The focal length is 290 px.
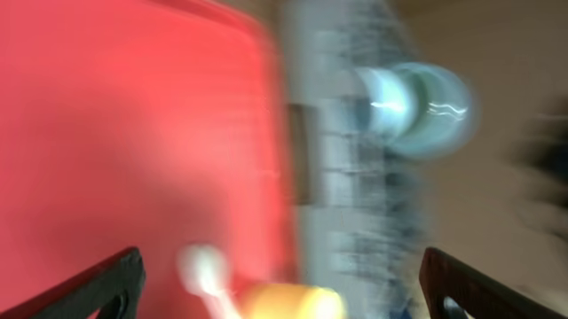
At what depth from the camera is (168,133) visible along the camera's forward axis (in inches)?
9.47

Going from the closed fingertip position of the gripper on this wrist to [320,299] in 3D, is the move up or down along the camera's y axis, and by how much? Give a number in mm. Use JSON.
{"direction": "down", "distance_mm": 103}

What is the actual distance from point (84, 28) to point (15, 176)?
104 mm

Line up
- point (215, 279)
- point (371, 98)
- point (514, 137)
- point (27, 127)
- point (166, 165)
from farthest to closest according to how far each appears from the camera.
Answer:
point (514, 137) → point (371, 98) → point (215, 279) → point (166, 165) → point (27, 127)

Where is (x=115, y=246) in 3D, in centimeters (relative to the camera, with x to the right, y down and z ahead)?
(-12.0, 6.2, 20.3)

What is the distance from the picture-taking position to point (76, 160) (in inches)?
7.30

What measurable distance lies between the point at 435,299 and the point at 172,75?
242 mm

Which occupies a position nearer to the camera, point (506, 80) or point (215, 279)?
point (215, 279)

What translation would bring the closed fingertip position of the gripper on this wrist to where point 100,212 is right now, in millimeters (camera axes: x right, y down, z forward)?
(-125, 2, 101)

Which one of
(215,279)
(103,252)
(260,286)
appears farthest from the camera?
(260,286)

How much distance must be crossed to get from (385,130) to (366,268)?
18.9 centimetres

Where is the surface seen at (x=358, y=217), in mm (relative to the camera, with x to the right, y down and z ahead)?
(101, 78, 391)

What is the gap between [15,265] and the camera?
0.160 meters

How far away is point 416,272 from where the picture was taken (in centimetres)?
56.9

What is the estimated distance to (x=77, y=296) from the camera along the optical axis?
66 mm

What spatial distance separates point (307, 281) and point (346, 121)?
23.7 centimetres

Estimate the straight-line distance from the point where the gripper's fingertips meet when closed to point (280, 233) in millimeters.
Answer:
275

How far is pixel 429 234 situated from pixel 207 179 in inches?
28.09

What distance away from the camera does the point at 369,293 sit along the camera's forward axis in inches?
15.20

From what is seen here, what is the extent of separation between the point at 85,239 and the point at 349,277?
0.326m

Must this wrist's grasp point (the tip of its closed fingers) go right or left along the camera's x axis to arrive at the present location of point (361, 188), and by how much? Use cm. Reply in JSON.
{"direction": "right", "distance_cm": 10.8}

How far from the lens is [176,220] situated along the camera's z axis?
24.4cm

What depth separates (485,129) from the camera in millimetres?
754

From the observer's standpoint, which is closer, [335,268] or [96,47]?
[96,47]

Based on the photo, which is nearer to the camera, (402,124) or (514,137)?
(402,124)

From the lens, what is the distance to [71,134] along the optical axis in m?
0.184

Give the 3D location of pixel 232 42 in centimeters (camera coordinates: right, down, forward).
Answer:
(-5.6, -12.6, 30.5)
